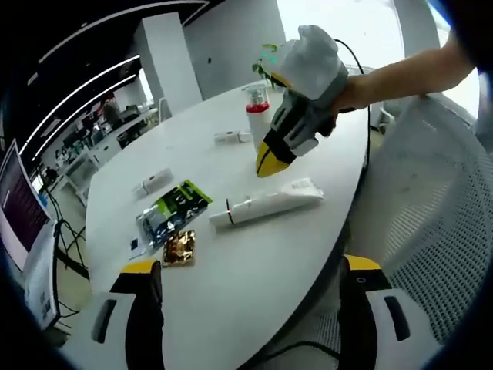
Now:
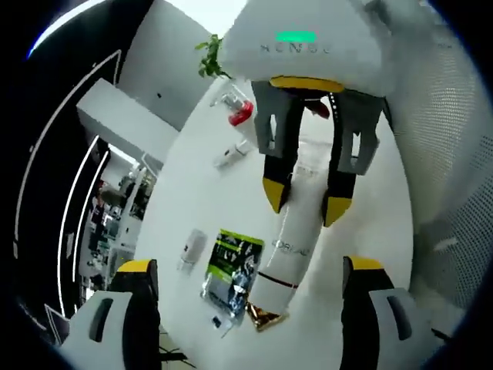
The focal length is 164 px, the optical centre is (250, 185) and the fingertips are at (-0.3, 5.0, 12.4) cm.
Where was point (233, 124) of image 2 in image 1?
[248, 111]
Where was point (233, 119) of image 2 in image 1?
[249, 107]
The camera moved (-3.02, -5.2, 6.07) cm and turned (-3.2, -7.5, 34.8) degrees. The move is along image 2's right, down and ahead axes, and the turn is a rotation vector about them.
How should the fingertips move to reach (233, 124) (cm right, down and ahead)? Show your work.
In image 1: (248, 111)
Lens distortion: too large to triangulate
Estimated depth: about 22.4 cm
Right of the camera: about -2.4 cm
Down from the camera: about -8.8 cm
From the fingertips = (right, down, depth) - fingertips = (-2.4, -8.8, 22.4) - (-0.3, 5.0, 12.4) = (-2.1, -13.8, 10.0) cm
Between the fingers? no
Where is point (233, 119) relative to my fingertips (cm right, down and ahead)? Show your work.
In image 1: (249, 107)
Lens distortion: too large to triangulate
Estimated depth: about 22.0 cm
Right of the camera: about -2.5 cm
Down from the camera: about -9.3 cm
From the fingertips = (right, down, depth) - fingertips = (-2.5, -9.3, 22.0) - (-0.3, 5.0, 12.4) = (-2.2, -14.3, 9.6) cm
Between the fingers? no
